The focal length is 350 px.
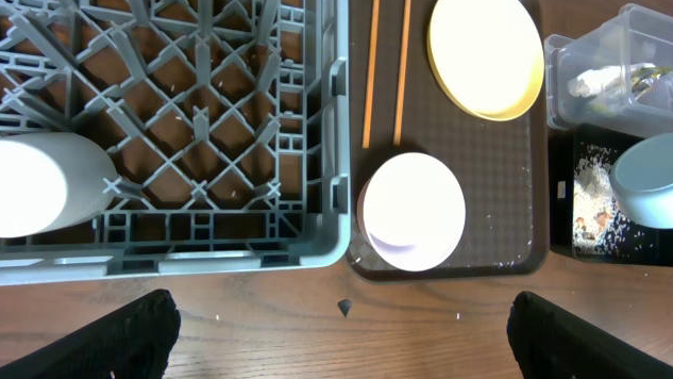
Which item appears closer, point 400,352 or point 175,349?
point 175,349

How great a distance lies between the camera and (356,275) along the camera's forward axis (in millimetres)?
367

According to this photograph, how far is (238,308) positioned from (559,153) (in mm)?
453

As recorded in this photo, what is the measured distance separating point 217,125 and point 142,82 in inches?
2.87

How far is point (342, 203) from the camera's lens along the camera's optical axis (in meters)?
0.272

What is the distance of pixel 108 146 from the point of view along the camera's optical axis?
298 mm

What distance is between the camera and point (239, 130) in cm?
33.4

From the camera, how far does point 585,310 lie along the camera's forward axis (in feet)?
1.616

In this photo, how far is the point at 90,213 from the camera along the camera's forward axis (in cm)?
25.5

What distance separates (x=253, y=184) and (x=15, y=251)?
0.188 metres

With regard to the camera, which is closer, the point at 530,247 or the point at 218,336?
the point at 218,336

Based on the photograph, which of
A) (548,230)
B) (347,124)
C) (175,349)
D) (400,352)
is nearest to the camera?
(347,124)

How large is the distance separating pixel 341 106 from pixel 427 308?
26.3 centimetres

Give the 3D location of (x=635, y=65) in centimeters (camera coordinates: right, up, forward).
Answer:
(45.4, 18.8, 51.6)

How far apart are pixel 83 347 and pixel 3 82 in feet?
1.041

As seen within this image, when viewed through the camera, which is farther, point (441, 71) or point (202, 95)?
point (441, 71)

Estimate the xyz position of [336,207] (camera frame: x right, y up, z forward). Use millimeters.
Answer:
(0, -14, 280)

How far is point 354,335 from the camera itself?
1.217ft

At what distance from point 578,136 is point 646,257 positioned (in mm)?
252

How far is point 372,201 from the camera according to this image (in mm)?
378

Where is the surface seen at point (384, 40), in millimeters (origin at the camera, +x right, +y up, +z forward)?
(56, 174, 404)

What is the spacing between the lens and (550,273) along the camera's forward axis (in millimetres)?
474

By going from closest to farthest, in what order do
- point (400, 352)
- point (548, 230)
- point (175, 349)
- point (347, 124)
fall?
point (347, 124) < point (175, 349) < point (400, 352) < point (548, 230)
